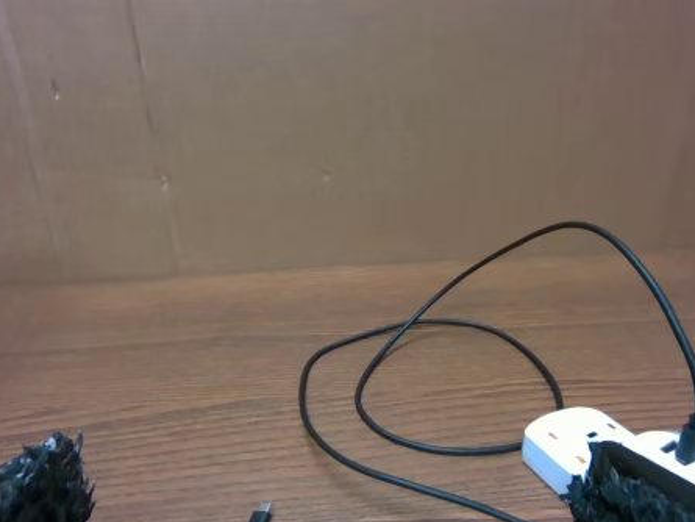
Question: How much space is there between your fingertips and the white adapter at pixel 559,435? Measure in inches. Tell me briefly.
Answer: 10.9 inches, roughly.

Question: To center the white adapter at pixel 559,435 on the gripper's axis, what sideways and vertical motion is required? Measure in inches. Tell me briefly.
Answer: The gripper should go 5.5 inches right and 6.1 inches down.

